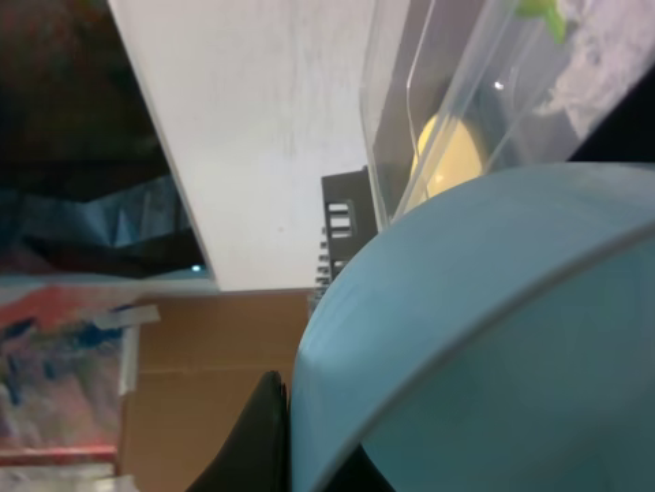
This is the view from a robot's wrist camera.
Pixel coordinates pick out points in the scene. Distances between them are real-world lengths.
**Question:** Please estimate how far the spot at pixel (83, 361) lies from the spot at pixel (14, 293).
**Answer:** 30.1cm

**Question:** Checking: how far is the spot at pixel (264, 171) from my camera right now?
**Answer:** 80.8cm

**Question:** how far the spot at pixel (97, 381) from the spot at pixel (264, 171)
**Answer:** 78.6cm

**Question:** Tell me the distance between the camera and the spot at pixel (238, 104).
**Answer:** 65.9cm

**Question:** From the camera, how far is the spot at pixel (83, 361)?
**Answer:** 115.8cm

**Question:** Judging from the image, how far is the spot at pixel (130, 196) from the spot at pixel (150, 278)?
**Answer:** 39.0cm

**Question:** Looking from the camera, how much further away is the spot at pixel (150, 278) than the spot at pixel (130, 196)?
**Answer:** 32.7cm

**Question:** Find the depth of the spot at pixel (14, 293).
**Answer:** 119.8cm

